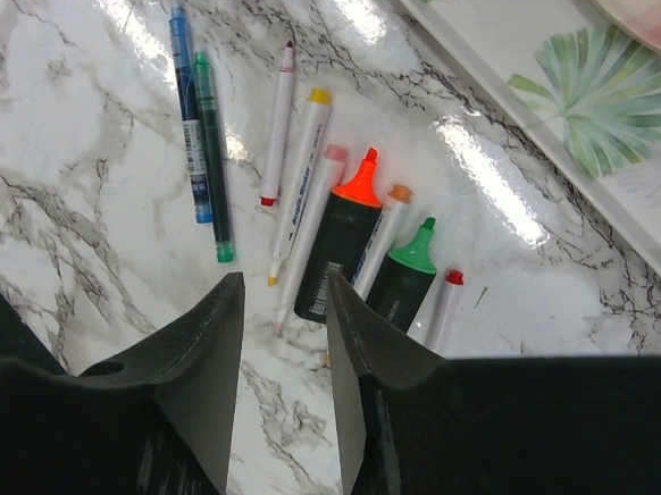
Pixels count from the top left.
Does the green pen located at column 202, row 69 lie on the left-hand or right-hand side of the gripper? left
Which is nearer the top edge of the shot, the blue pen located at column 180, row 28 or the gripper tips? the blue pen located at column 180, row 28
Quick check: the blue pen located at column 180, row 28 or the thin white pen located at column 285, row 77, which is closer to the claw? the thin white pen
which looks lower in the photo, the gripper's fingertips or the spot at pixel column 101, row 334 the spot at pixel column 101, row 334
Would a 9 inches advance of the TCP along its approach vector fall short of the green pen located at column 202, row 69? no
